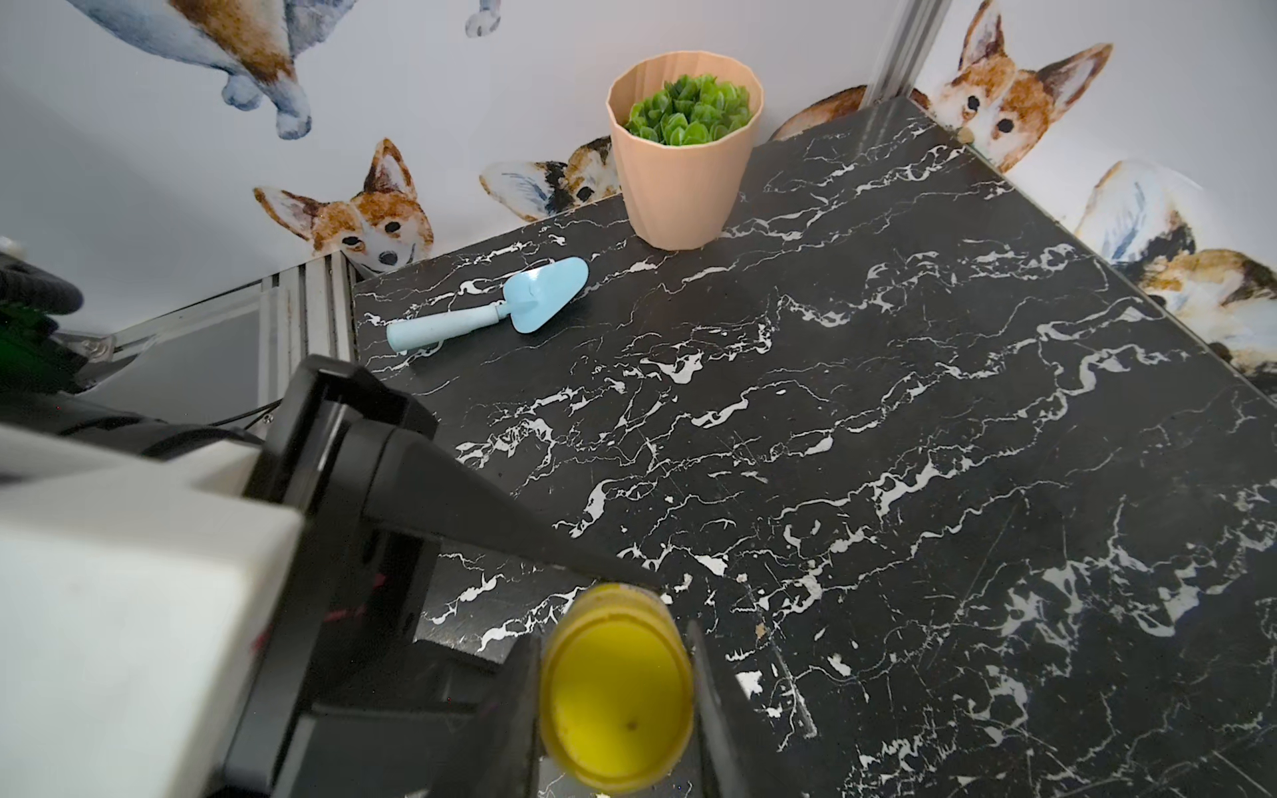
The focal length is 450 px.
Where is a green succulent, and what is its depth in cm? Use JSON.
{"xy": [698, 109], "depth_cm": 36.1}
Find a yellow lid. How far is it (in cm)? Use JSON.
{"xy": [614, 663], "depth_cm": 8.6}
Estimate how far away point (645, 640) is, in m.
0.09
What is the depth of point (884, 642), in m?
0.30
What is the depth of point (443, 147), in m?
0.46
